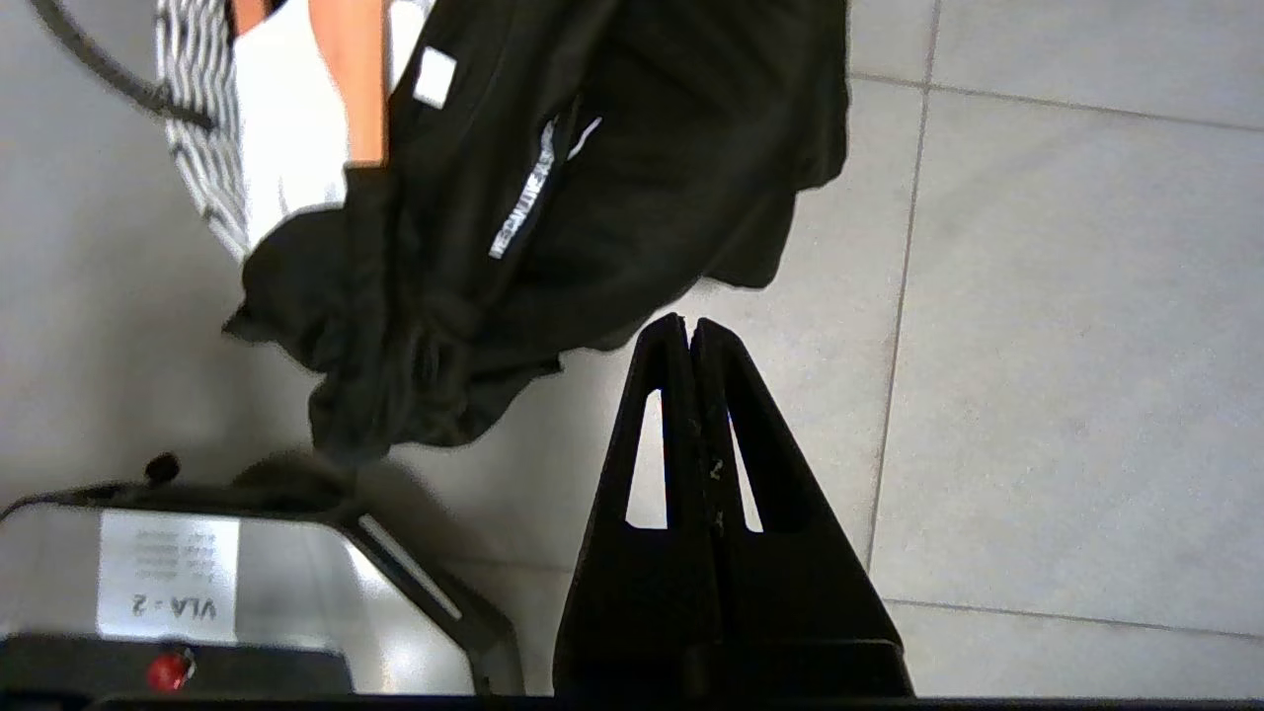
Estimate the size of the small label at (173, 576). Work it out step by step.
Physical size ≈ 10.0 cm
Edges: (99, 573), (236, 579)
Size in pixels = √((236 - 99)² + (579 - 573)²) = 137 px
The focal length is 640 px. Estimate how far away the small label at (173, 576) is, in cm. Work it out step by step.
Depth = focal length · physical size / size in pixels = 640 · 10.0 / 137 = 46.7 cm
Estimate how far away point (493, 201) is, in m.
0.355
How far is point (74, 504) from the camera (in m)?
0.468
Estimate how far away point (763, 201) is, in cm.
34.8
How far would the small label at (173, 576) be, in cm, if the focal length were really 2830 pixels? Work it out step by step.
Depth = focal length · physical size / size in pixels = 2830 · 10.0 / 137 = 206.6 cm
